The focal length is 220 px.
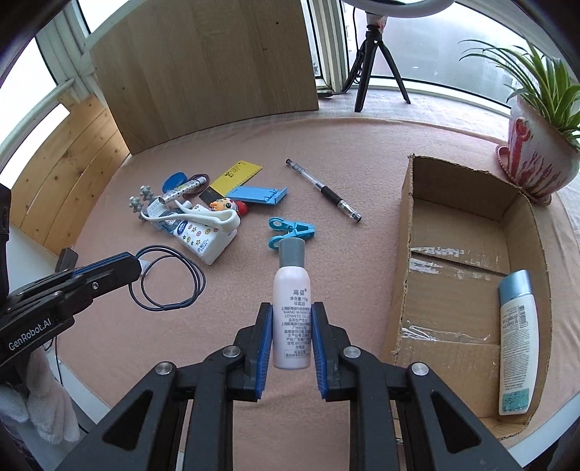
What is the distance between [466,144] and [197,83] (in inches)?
21.82

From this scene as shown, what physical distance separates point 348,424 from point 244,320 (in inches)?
5.74

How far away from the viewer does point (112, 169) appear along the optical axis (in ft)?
1.551

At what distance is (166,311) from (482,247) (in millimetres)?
388

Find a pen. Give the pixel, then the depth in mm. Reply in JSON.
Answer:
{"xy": [324, 190], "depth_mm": 267}

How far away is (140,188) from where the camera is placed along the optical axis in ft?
1.277

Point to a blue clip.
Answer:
(290, 232)

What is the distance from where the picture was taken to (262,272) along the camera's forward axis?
0.239 meters

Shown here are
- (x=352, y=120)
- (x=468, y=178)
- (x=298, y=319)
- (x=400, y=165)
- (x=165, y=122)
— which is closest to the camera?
(x=298, y=319)

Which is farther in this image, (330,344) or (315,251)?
(315,251)

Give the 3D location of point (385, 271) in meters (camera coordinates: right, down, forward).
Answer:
(0.095, 0.021, 0.212)

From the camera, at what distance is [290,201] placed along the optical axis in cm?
27.9

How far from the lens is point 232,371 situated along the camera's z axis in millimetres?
66

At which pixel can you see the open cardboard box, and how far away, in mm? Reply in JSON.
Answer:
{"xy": [405, 261], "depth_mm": 152}

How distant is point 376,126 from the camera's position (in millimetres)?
330

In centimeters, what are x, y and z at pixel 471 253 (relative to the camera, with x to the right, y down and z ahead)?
(20.3, 0.2, 19.2)

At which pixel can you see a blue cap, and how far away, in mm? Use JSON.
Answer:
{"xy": [174, 181], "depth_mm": 341}

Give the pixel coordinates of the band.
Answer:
[170, 276]

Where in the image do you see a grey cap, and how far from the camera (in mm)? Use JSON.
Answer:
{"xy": [291, 253], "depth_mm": 110}

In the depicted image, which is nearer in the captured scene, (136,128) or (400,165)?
(400,165)

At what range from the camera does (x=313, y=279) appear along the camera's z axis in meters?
0.225

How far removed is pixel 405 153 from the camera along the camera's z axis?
287mm

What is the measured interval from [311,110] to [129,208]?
16.74 inches
